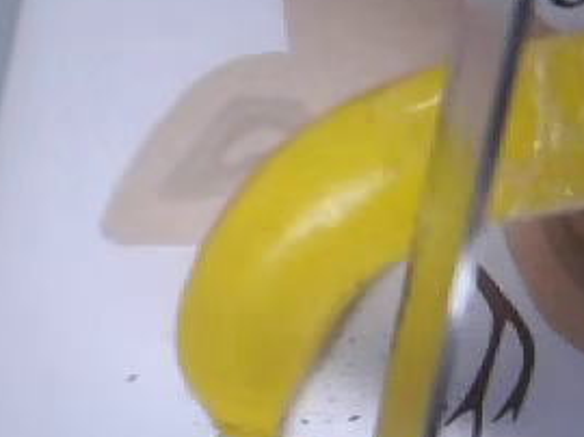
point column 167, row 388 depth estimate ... 24.8 cm
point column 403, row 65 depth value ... 23.5 cm
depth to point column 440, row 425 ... 23.5 cm
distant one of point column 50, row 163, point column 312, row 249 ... point column 50, row 163
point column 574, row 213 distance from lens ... 23.0 cm
